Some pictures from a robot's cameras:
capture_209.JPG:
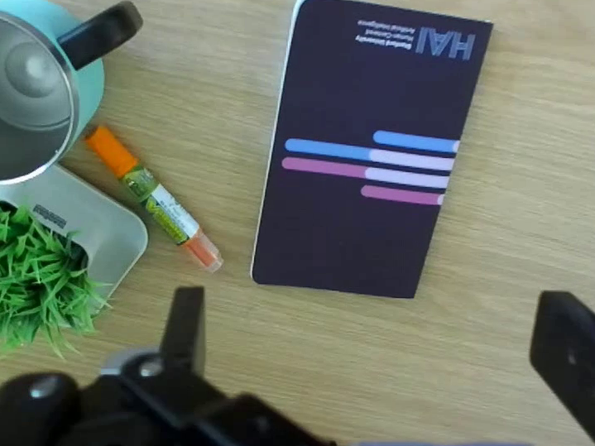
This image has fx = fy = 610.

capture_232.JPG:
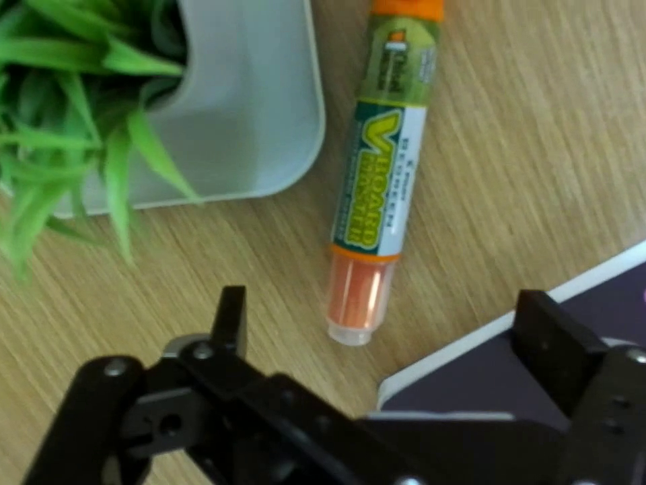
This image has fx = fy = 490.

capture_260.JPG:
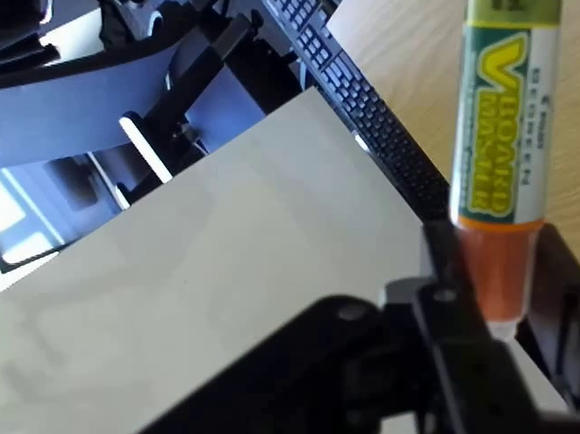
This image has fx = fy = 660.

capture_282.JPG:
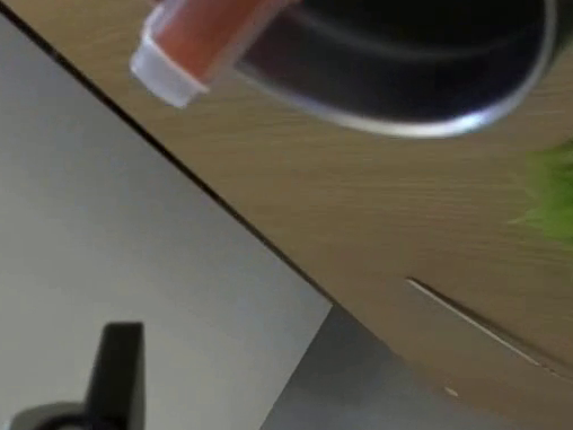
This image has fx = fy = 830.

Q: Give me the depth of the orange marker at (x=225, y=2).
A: 0.161 metres
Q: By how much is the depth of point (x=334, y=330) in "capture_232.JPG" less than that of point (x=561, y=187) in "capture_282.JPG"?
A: 0.068 metres
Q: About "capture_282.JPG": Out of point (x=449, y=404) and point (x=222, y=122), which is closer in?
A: point (x=222, y=122)
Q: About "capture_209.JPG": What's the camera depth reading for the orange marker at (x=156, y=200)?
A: 0.412 metres
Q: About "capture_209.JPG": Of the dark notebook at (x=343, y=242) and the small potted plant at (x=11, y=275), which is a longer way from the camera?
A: the dark notebook
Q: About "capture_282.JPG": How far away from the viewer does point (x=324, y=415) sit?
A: 0.896 metres
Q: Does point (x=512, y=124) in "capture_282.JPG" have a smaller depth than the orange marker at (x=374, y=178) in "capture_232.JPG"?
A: no
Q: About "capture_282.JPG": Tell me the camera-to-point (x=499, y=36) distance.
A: 0.170 metres
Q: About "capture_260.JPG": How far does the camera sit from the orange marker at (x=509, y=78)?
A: 0.136 metres
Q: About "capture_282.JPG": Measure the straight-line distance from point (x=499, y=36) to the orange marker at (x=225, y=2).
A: 0.055 metres
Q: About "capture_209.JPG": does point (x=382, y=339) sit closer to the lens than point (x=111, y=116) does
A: no
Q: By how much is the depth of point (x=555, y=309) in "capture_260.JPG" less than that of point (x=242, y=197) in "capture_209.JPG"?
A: 0.301 metres
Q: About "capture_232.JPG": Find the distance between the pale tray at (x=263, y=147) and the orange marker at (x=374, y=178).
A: 0.039 metres
